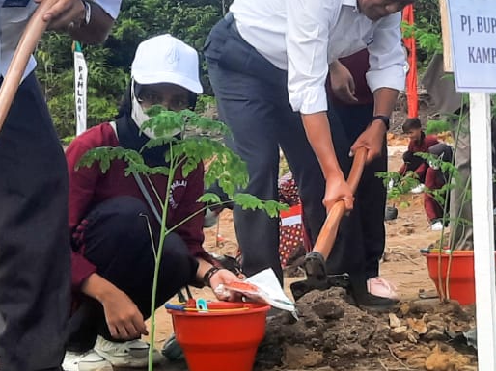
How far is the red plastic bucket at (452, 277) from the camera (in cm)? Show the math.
Edge pixels: (461, 249), (461, 305)
Actual span ≈ 28.0 cm
Apparent span = 305 - 249 = 56 px
Focal length ≈ 1200 px
Distance = focal length * actual span / apparent span = 1200 * 28.0 / 56 = 600.0 cm
